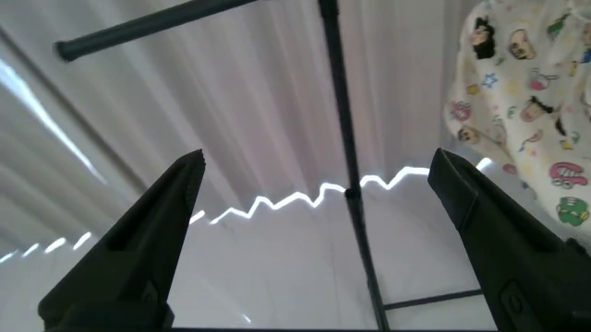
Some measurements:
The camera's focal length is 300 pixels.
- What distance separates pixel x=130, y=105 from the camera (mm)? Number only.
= 1043
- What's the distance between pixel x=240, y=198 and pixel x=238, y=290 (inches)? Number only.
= 15.9
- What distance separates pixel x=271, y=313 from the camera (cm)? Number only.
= 116.0
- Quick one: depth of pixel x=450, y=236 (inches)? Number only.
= 46.3
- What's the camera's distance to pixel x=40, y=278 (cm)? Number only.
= 154.4
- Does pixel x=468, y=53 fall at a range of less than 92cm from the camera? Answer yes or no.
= Yes.
